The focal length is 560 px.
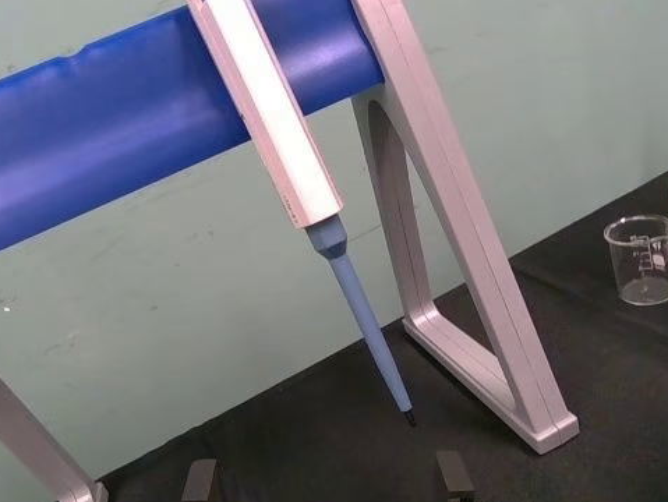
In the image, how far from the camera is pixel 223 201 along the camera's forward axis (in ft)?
2.116

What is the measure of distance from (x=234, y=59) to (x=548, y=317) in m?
0.254

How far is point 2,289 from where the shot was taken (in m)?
0.590

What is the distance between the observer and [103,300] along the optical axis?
627 millimetres

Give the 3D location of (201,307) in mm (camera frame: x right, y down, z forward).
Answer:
(-162, 69, 669)

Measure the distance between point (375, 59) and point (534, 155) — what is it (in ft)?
1.886

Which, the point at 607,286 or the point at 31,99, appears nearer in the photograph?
the point at 31,99

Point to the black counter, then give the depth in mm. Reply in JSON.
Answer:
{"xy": [638, 393], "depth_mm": 282}

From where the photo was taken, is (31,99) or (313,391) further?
(313,391)

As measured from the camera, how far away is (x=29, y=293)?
0.599 meters

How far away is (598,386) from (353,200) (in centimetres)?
44.6

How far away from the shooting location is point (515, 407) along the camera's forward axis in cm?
28.9

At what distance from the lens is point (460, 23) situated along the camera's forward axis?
0.690m

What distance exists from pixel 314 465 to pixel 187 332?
38.4cm

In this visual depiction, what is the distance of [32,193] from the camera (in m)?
0.245

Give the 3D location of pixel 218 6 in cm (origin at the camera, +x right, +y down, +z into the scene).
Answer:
(-4.7, -10.0, 22.5)

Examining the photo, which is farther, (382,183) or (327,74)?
(382,183)

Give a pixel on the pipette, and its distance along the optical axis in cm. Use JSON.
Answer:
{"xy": [271, 115], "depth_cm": 22.7}

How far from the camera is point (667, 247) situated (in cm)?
31.6
